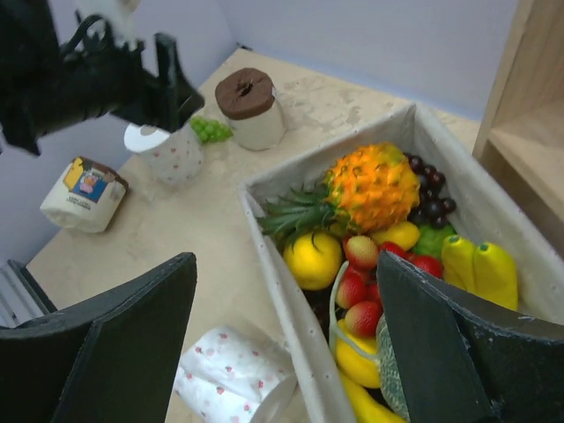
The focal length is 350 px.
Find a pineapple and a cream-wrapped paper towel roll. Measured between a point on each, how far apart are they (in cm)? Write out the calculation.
Pineapple: pixel (368, 193), depth ≈ 36.7 cm
Cream-wrapped paper towel roll: pixel (232, 381), depth ≈ 39.3 cm
Difference in the image plane ≈ 25.9 cm
Depth difference = 39.3 − 36.7 = 2.6 cm
Straight-line distance = √(difference in the image plane² + depth difference²) = √(25.9² + 2.6²) = 26.0 cm
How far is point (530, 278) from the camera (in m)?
0.332
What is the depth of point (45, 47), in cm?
26.1
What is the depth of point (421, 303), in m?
0.098
